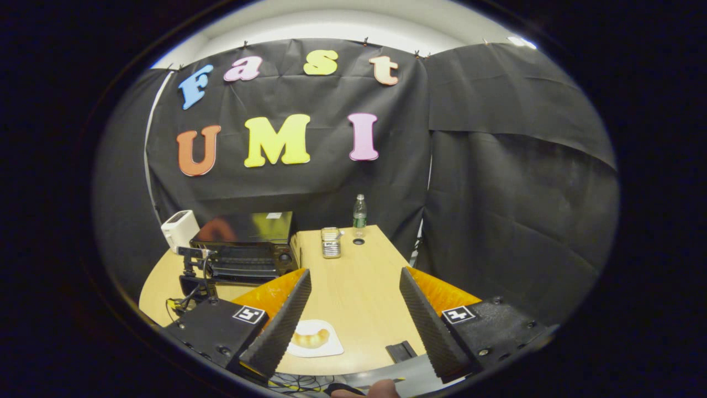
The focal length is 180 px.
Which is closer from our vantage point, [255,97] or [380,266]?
[380,266]

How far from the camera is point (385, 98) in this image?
0.91 metres

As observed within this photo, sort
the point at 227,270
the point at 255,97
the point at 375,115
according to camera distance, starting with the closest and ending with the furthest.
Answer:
the point at 227,270 → the point at 255,97 → the point at 375,115

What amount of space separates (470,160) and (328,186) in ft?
2.60

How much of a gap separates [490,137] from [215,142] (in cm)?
141.7

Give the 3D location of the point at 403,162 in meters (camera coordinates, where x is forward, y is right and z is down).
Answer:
(1.057, 0.309, -0.287)

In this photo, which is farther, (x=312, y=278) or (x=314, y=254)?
(x=314, y=254)

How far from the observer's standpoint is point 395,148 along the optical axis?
1.03 meters

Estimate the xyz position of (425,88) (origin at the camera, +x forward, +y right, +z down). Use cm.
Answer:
(91.7, 49.6, -90.8)

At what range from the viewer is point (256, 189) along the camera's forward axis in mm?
852

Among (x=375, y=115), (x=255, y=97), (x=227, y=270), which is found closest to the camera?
(x=227, y=270)

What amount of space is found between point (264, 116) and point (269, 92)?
0.17 meters

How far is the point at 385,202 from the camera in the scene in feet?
3.62

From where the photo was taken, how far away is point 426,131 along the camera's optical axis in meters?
1.02

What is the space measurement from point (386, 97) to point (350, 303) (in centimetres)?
119.3

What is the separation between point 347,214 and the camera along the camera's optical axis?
104.3cm

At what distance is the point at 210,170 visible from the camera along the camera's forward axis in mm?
714

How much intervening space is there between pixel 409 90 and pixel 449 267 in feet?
4.35

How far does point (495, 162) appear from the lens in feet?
2.01

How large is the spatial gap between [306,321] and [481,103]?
4.077ft

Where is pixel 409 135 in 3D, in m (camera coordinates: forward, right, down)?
(1.015, 0.352, -0.486)

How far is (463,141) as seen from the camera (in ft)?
2.55

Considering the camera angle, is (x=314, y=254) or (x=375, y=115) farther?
(x=375, y=115)
